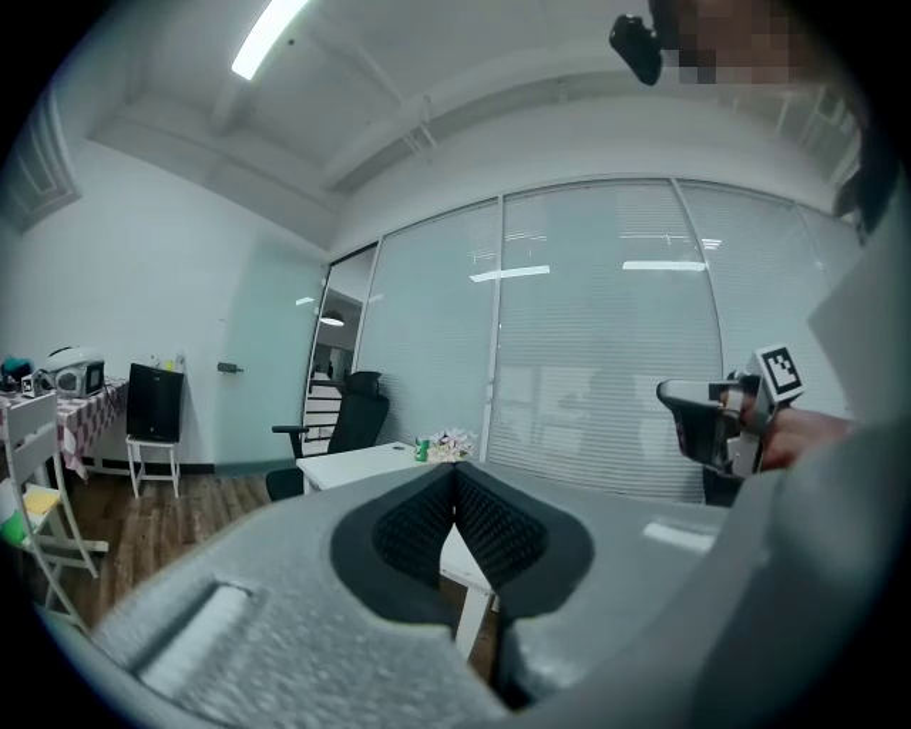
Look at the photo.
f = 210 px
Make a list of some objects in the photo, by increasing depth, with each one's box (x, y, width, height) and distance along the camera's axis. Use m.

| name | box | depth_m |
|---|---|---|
| pink white flower bouquet | [427, 429, 50, 34] | 0.814 |
| green can | [414, 439, 16, 24] | 0.959 |
| black office chair | [266, 372, 123, 129] | 1.293 |

